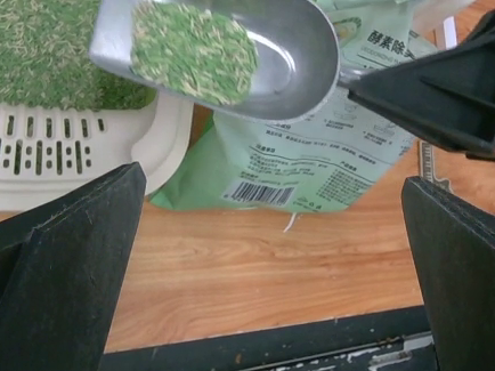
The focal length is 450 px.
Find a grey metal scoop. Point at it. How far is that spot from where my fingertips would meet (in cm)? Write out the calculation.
Where the fingertips would meet: pixel (271, 182), depth ≈ 14.9 cm
Grey metal scoop: pixel (298, 74), depth ≈ 26.8 cm
Ahead = object depth - fingertip depth = 26.8 - 14.9 = 11.9 cm
Right of the fingertips ≈ 1.5 cm
Down from the fingertips ≈ -5.0 cm
Total distance = sqrt(ahead^2 + right^2 + down^2) = sqrt(11.9^2 + 1.5^2 + (-5.0)^2) = 13.0 cm
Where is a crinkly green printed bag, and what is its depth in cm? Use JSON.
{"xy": [316, 163], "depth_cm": 42.1}
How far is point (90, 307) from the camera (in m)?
0.111
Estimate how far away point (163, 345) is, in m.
0.408
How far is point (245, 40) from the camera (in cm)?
26.6
